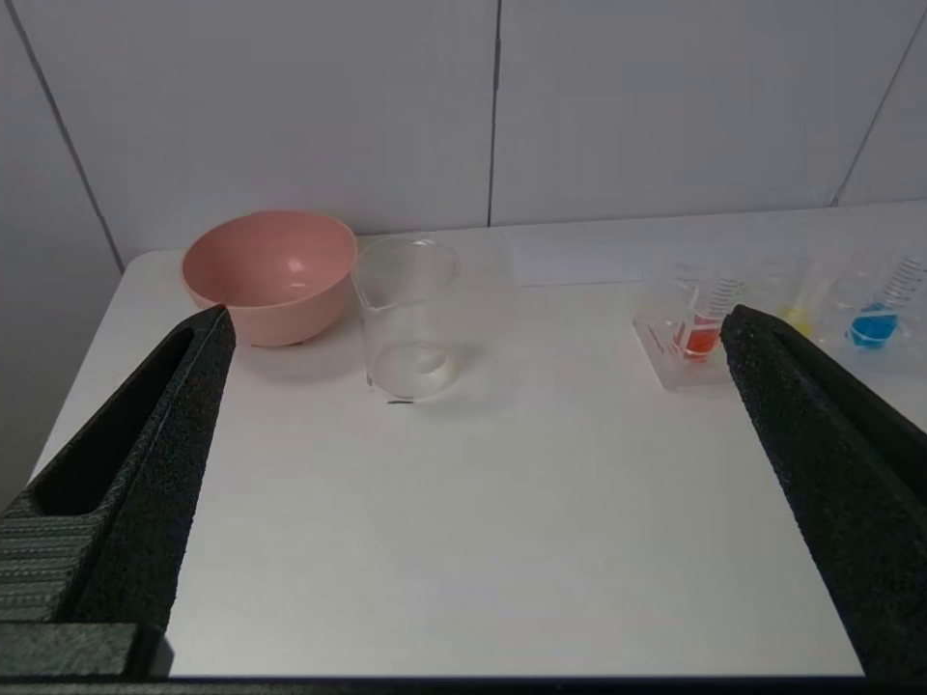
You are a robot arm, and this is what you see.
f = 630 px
width (the pink bowl) ... 14.0 cm
the pink bowl depth (from camera) ... 58.3 cm
